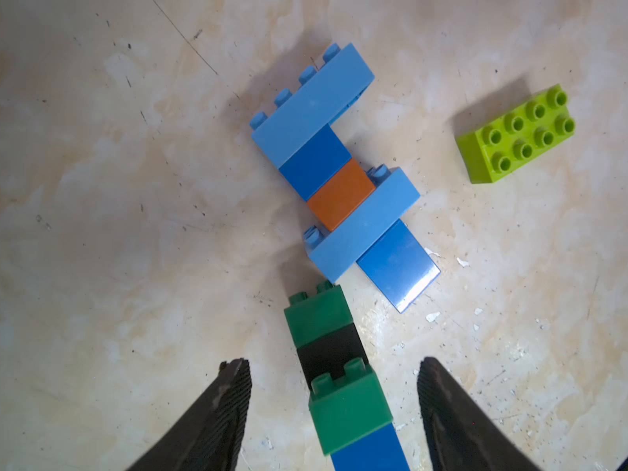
In this photo, does the lime brick at (518,131) lie less than 0.3m from the point the shot was taken from? Format: JSON
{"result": true}
does the camera sit more than 0.2m from the green-black-blue stem at (348,403)
Format: JSON
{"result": false}
Compute the depth of the spot at pixel (440,254) in camera coordinates. In m, please. Format: JSON
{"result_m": 0.171}
